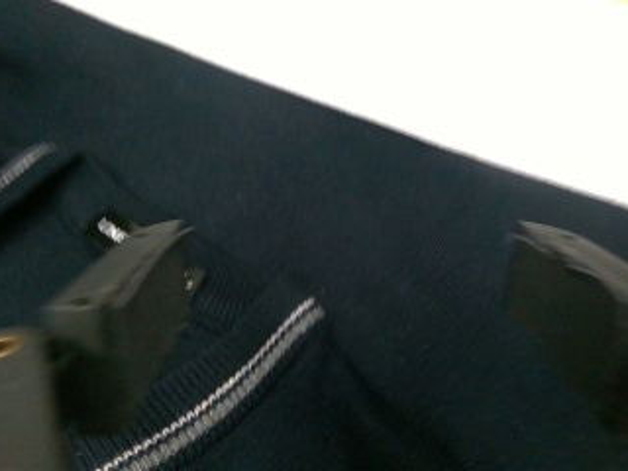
Relative to the camera, the point at (63, 244) sits at a depth of 18.9 cm.
For the point at (256, 40) versus the point at (513, 91), the deeper object is the point at (256, 40).
From the viewpoint of this photo, the point at (44, 293) is 17.3 cm away.
Seen from the camera, the point at (460, 104) lies at a depth of 23.9 cm.
